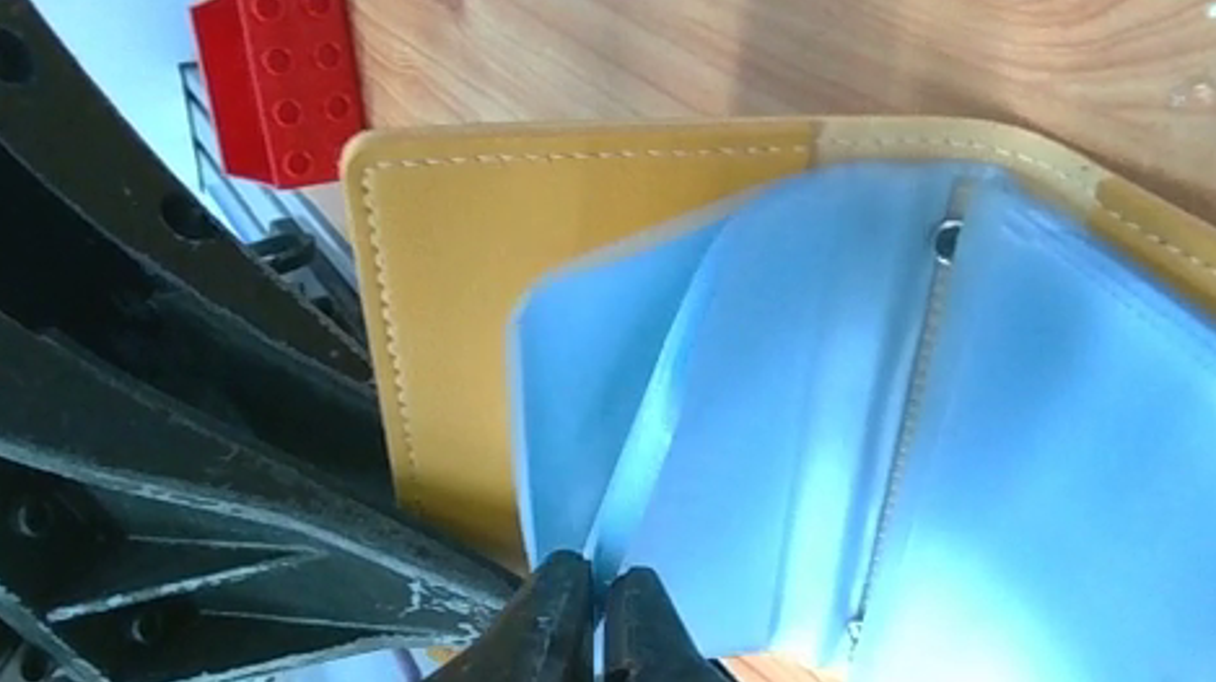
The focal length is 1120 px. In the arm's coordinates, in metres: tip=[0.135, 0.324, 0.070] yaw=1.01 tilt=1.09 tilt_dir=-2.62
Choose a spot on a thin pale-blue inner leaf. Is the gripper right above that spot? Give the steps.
Thin pale-blue inner leaf: at (659, 411)
Spot straight below the gripper: (744, 532)
Error right in the picture ≈ 0.002 m
Error up in the picture ≈ 0.024 m
Picture right, in the arm's axes = (cos(yaw), sin(yaw)) = (cos(1.01), sin(1.01)) = (0.532, 0.847)
Picture up, in the arm's axes = (-sin(yaw), cos(yaw)) = (-0.847, 0.532)
Move = error right · picture right + error up · picture up = 0.002 · (0.532, 0.847) + 0.024 · (-0.847, 0.532) = (-0.019, 0.014) m
Target = tip + move = (0.135, 0.324) + (-0.019, 0.014) = (0.116, 0.338) m
Length of the move = √((-0.019)² + 0.014²) = 0.024 m
Lined up (within 0.02 m)? 0.024 ≥ 0.02, so no
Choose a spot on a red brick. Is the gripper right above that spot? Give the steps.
Red brick: at (283, 73)
Spot straight below the gripper: (744, 532)
Error right in the picture ≈ -0.263 m
Error up in the picture ≈ 0.035 m
Picture right, in the arm's axes = (cos(yaw), sin(yaw)) = (cos(1.01), sin(1.01)) = (0.532, 0.847)
Picture up, in the arm's axes = (-sin(yaw), cos(yaw)) = (-0.847, 0.532)
Move = error right · picture right + error up · picture up = -0.263 · (0.532, 0.847) + 0.035 · (-0.847, 0.532) = (-0.170, -0.204) m
Target = tip + move = (0.135, 0.324) + (-0.170, -0.204) = (-0.035, 0.120) m
Length of the move = √((-0.170)² + (-0.204)²) = 0.266 m
Lined up (within 0.02 m)? 0.266 ≥ 0.02, so no
